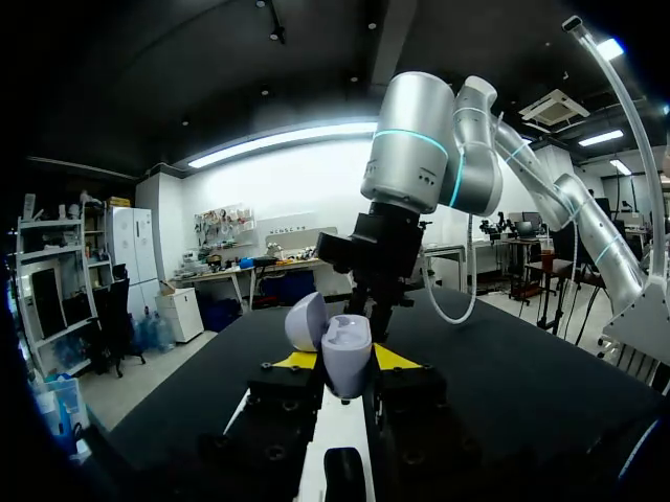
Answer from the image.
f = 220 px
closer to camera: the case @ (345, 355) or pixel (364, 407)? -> case @ (345, 355)
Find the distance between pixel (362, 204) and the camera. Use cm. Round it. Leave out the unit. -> 305
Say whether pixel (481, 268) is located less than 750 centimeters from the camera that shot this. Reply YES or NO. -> YES
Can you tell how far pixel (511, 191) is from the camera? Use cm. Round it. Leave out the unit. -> 299
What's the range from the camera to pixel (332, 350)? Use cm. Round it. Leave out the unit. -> 10
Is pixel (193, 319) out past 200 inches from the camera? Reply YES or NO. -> NO
